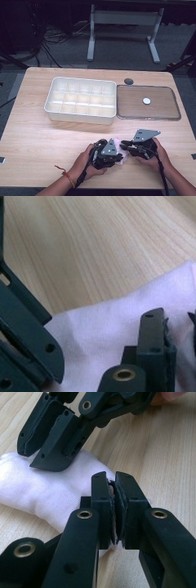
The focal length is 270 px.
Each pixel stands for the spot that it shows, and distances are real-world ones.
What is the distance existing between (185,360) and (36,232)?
0.134 metres

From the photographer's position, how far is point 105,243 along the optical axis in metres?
0.172

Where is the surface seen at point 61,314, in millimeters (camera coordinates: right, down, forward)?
(-15, 9, 126)

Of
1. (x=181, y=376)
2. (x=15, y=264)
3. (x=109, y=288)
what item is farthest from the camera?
(x=15, y=264)

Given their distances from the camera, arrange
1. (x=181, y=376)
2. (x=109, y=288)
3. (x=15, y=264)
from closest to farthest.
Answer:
(x=181, y=376) → (x=109, y=288) → (x=15, y=264)

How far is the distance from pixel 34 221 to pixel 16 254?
0.030 m

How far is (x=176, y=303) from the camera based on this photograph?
96 millimetres

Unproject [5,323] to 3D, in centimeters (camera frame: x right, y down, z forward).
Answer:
(-2.9, 1.0, 9.4)

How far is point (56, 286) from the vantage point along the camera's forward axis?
15.9cm

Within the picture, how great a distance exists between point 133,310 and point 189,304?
0.068 ft

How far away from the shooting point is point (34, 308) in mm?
104

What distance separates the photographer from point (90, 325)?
0.335ft

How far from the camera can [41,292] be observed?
0.158m

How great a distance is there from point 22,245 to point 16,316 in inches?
3.81

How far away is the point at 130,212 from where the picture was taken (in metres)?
0.185

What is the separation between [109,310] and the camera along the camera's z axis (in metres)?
0.102

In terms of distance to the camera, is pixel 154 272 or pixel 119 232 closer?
pixel 154 272

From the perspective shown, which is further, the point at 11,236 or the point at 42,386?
the point at 11,236

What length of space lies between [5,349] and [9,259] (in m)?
0.090

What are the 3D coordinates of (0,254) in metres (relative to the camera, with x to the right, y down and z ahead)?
(-0.032, -0.013, 0.101)

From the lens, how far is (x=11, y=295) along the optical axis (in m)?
0.097

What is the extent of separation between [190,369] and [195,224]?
4.44 inches

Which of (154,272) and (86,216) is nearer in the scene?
(154,272)
